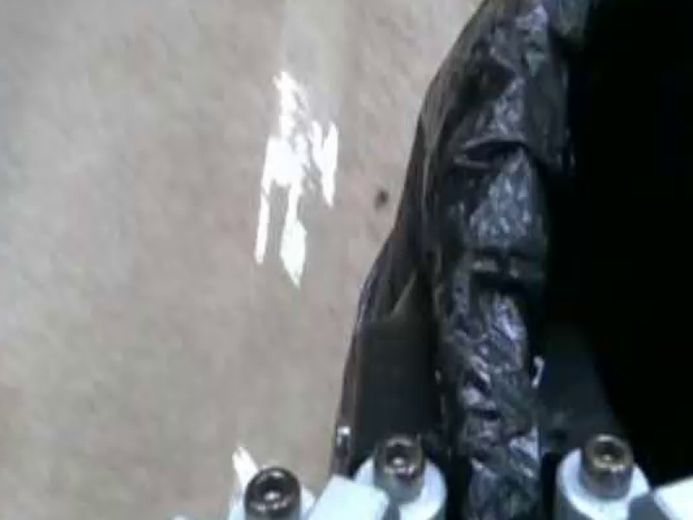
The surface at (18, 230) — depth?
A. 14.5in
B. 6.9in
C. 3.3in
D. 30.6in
A. 14.5in
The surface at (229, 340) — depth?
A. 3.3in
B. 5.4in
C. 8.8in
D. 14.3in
D. 14.3in
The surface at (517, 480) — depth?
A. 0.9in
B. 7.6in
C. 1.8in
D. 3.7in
D. 3.7in
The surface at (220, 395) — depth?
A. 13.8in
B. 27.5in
A. 13.8in
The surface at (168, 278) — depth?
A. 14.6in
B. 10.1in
A. 14.6in
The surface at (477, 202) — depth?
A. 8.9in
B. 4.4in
B. 4.4in
